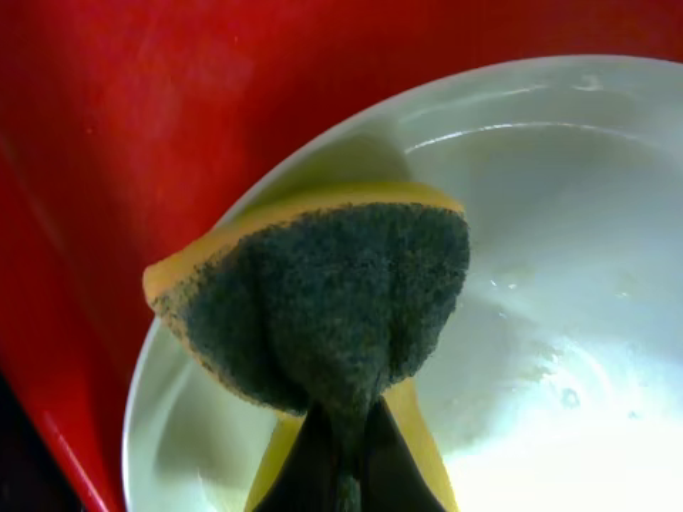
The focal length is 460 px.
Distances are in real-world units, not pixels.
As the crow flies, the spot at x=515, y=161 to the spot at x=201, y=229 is 0.073m.
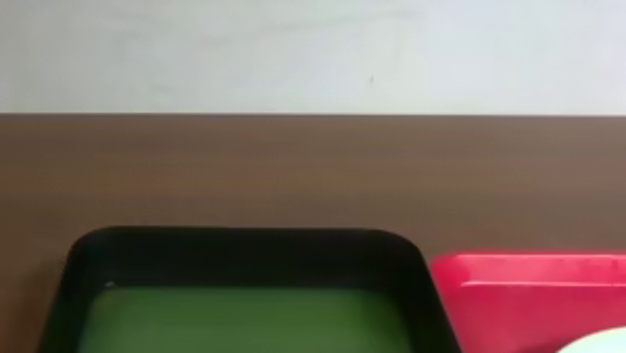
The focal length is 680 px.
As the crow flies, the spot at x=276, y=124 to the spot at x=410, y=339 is 0.298m.
